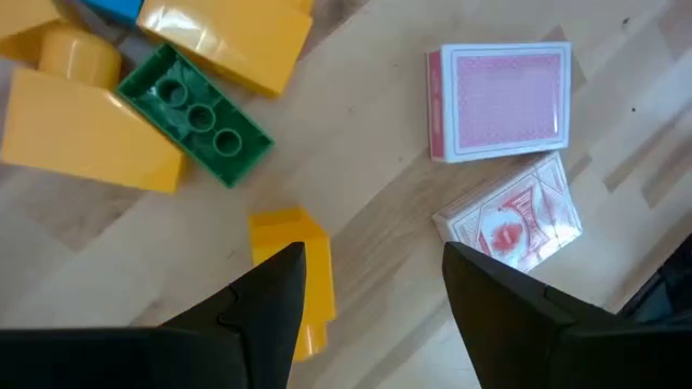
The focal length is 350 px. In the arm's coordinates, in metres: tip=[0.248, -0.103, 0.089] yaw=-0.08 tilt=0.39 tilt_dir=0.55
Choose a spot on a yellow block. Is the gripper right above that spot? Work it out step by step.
Yellow block: pixel (282, 227)
Where the gripper would land: (312, 210)
Offset right in the image ≈ -0.022 m
Offset up in the image ≈ -0.002 m
Image right, in the arm's axes = (cos(yaw), sin(yaw)) = (cos(-0.08), sin(-0.08)) = (0.997, -0.080)
Image up, in the arm's axes = (-sin(yaw), cos(yaw)) = (0.080, 0.997)
Move = offset right · image right + offset up · image up = -0.022 · (0.997, -0.080) + (-0.002) · (0.080, 0.997) = (-0.022, 0.000) m
Target = tip + move = (0.248, -0.103) + (-0.022, 0.000) = (0.226, -0.103) m
Distance to move = √((-0.022)² + 0.000²) = 0.022 m
Lined up (within 0.02 m)? 0.022 ≥ 0.02, so no
